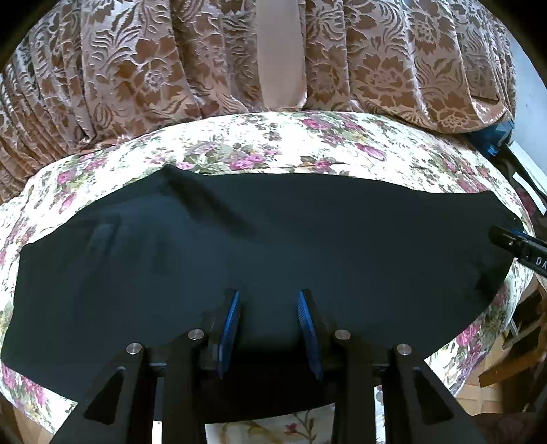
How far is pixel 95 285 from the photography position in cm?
13.6

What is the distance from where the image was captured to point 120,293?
0.439ft

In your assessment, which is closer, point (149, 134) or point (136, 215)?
point (136, 215)

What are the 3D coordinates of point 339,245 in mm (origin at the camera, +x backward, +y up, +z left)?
(-162, -6, -57)

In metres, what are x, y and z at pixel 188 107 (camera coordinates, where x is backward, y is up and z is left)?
(-0.422, 0.327, 0.201)

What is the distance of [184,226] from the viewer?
17.2 cm

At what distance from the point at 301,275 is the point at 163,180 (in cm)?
17.7

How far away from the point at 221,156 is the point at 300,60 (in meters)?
0.313

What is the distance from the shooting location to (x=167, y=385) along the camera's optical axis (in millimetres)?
47

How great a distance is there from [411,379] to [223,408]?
0.107 metres

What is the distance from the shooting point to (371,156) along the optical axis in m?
0.331

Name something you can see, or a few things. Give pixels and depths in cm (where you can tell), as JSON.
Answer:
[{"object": "brown floral curtain", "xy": [171, 68]}, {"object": "floral bedspread", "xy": [308, 143], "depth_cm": 33.9}, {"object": "wooden floor", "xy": [471, 392]}]

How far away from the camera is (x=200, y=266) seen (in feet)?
0.493

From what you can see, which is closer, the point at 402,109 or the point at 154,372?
the point at 154,372

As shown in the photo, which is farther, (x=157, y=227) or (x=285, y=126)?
(x=285, y=126)

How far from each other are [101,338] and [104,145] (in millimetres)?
534

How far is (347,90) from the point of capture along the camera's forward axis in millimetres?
452

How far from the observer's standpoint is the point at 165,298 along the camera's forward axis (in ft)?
0.442
